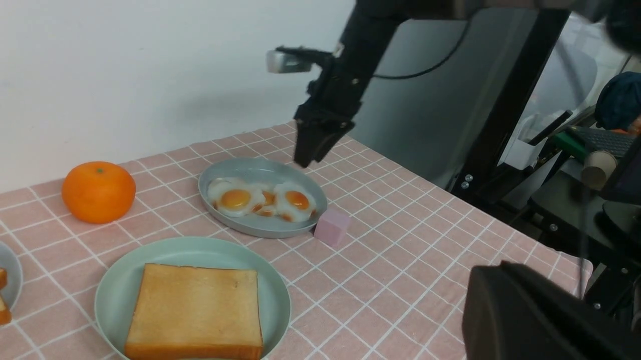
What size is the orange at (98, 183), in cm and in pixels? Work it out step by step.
Physical size ≈ 7.2 cm
Edge pixels: (98, 161), (98, 223)
Apparent size = 223 − 161 = 62 px
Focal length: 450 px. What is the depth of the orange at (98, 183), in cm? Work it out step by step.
Depth = focal length × physical size / apparent size = 450 × 7.2 / 62 = 52.3 cm
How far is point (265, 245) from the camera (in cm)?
61.0
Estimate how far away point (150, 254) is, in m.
0.509
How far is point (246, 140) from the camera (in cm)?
82.6
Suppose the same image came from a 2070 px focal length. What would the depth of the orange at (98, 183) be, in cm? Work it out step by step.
Depth = focal length × physical size / apparent size = 2070 × 7.2 / 62 = 240.4 cm
